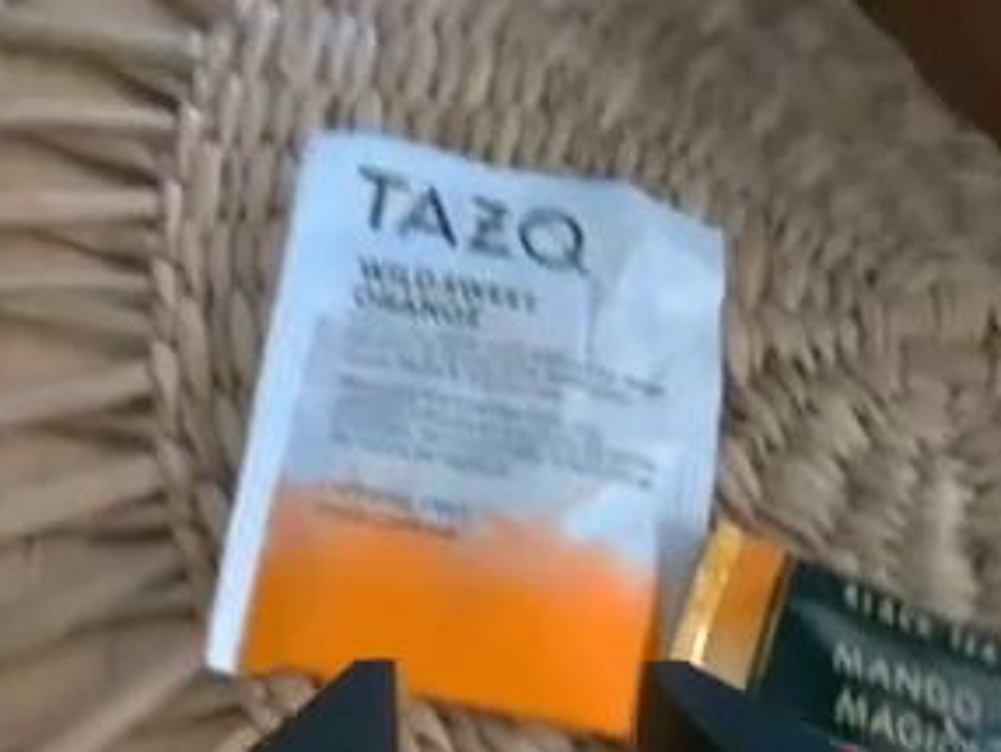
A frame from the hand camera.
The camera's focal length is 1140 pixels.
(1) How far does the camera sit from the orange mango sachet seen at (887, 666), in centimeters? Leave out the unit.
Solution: 15.5
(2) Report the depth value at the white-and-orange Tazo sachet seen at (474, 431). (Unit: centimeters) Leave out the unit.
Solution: 15.7
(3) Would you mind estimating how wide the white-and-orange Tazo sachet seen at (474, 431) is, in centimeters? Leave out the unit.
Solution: 6.5
